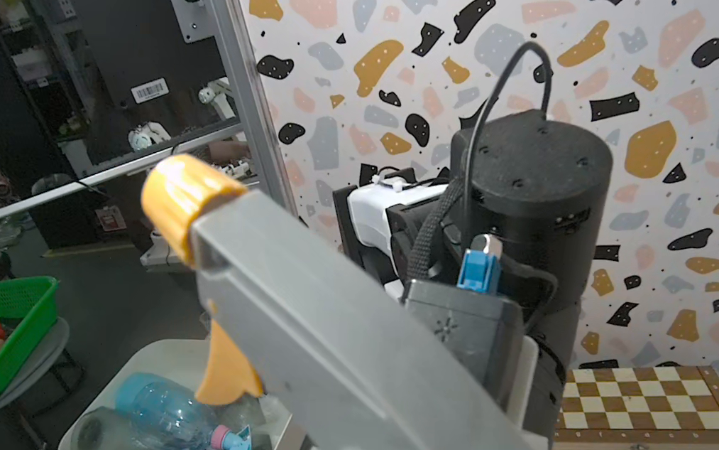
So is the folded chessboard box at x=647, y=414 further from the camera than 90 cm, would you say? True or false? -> False.
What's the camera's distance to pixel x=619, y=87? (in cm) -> Approx. 58.6 cm.
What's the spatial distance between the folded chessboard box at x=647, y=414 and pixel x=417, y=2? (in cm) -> Approx. 54.8 cm.
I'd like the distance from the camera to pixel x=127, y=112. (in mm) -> Approx. 727 mm.
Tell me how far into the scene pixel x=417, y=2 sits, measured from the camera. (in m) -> Approx. 0.584 m.
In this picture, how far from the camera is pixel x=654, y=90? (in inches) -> Approx. 22.9 in.
